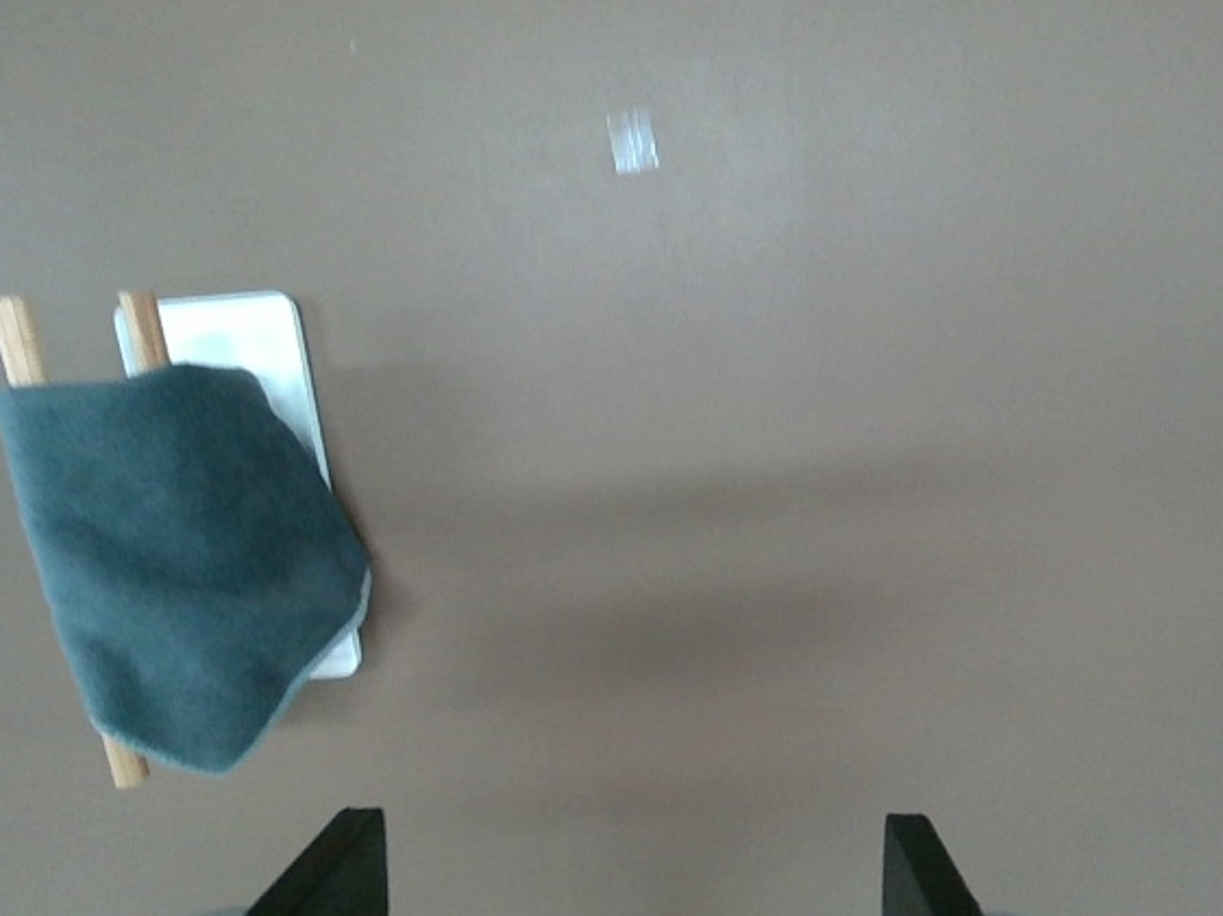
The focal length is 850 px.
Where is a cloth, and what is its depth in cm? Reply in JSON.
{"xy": [199, 553], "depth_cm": 41.9}
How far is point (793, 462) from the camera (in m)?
0.514
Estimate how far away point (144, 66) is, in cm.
46.3
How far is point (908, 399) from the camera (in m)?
0.505
